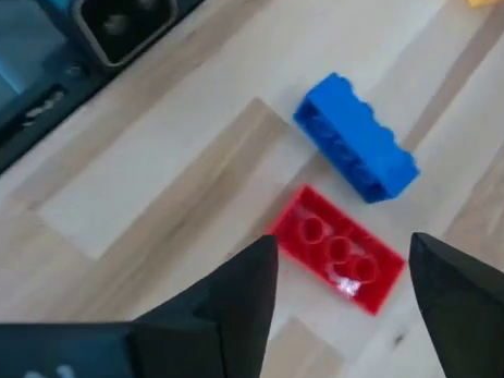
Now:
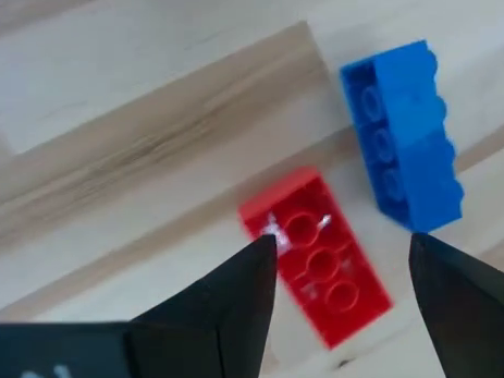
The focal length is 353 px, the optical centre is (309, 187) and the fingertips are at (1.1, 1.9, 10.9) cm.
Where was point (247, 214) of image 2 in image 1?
[270, 232]
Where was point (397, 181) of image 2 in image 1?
[366, 171]
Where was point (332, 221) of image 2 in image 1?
[333, 216]
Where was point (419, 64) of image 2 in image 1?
[338, 88]
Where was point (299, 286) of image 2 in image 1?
[326, 270]
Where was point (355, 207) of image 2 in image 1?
[347, 206]
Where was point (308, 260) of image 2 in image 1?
[327, 249]
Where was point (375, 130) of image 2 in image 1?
[332, 142]
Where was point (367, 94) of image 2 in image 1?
[317, 122]
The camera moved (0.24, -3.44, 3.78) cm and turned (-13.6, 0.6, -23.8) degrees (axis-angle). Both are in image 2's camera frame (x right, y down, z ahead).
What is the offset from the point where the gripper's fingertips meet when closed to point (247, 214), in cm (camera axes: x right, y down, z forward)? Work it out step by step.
In image 1: (270, 232)
Lens distortion: small
Corrected for the turn = (270, 232) rotated by (13.6, -0.6, 23.8) degrees = (269, 130)
Shift in y = 130 - 214 = -84 px
Pixels from centre = 130 - 187 = -57 px
Depth = (focal length · move down - pixels from centre · move ahead) / shift = (353 · (-3.44) - (-57) · 3.78) / (-84) = (-1214.32 - (-215.46)) / (-84) = -998.86 / (-84) = 11.9 cm
Right of the camera = (x - centre x) · depth / focal length = (247 - 309) · 11.9 / 353 = -2.1 cm
Down from the camera = (y - centre y) · depth / focal length = (214 - 187) · 11.9 / 353 = 0.9 cm
From the fingertips = (right, down, depth) - fingertips = (-2.1, 0.9, 11.9) - (1.1, 1.9, 10.9) = (-3.2, -1.0, 1.0) cm
Would closing now pinch that exact spot? maybe
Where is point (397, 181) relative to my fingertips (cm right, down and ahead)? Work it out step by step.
In image 1: (366, 171)
Lens distortion: small
Corrected for the turn = (366, 171) rotated by (13.6, -0.6, 23.8) degrees = (383, 112)
Shift in y = 112 - 181 = -69 px
Pixels from centre = 112 - 187 = -75 px
Depth = (focal length · move down - pixels from centre · move ahead) / shift = (353 · (-3.44) - (-75) · 3.78) / (-69) = (-1214.32 - (-283.5)) / (-69) = -930.82 / (-69) = 13.5 cm
Right of the camera = (x - centre x) · depth / focal length = (397 - 309) · 13.5 / 353 = 3.4 cm
Down from the camera = (y - centre y) · depth / focal length = (181 - 187) · 13.5 / 353 = -0.2 cm
From the fingertips = (right, down, depth) - fingertips = (3.4, -0.2, 13.5) - (1.1, 1.9, 10.9) = (2.3, -2.1, 2.6) cm
Would closing now pinch that exact spot? no
